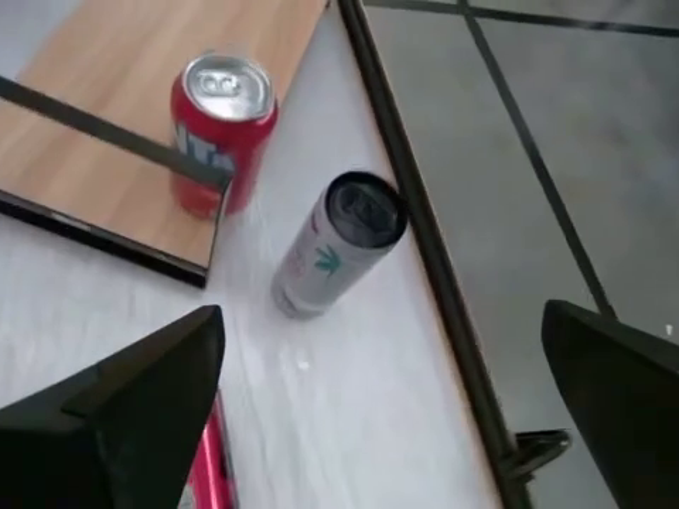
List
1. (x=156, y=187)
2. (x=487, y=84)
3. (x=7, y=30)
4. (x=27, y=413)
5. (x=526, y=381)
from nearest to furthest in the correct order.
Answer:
(x=27, y=413)
(x=156, y=187)
(x=7, y=30)
(x=526, y=381)
(x=487, y=84)

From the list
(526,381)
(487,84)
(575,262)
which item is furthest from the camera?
(487,84)

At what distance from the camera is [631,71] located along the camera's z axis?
2458 millimetres

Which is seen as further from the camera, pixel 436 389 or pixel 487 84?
pixel 487 84

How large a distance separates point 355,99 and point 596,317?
0.47 m

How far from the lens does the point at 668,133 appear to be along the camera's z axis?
2349 millimetres

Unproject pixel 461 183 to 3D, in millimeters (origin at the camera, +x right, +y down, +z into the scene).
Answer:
(464, -271, 1741)

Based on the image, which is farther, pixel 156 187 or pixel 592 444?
pixel 156 187

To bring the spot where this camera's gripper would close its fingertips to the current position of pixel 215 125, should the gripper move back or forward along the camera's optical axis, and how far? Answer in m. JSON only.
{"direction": "forward", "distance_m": 0.162}

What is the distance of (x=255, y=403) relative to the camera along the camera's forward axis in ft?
1.22

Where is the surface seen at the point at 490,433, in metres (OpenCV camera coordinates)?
(0.138, 0.163, 0.418)

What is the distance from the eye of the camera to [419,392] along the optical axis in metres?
0.42

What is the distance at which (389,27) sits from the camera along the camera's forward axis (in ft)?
6.38

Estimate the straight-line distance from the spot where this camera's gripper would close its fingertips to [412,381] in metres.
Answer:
0.33

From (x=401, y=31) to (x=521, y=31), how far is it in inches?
28.11

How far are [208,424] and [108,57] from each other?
31.4cm

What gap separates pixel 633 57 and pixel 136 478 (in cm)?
316.7

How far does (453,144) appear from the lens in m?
1.80

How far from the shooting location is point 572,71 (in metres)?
2.28

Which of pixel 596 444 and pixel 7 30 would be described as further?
pixel 7 30

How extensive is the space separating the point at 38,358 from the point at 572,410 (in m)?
0.36

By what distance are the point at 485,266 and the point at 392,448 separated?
4.366 ft

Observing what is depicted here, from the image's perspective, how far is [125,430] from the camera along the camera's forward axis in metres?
0.06

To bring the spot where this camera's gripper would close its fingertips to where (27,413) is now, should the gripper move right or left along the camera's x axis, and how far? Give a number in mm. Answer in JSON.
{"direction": "left", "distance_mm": 50}

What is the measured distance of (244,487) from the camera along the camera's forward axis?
0.34 metres

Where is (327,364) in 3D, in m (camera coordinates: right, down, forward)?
(-0.011, 0.096, 0.402)

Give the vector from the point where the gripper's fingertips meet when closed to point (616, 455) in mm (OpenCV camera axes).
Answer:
(41, 19, -25)
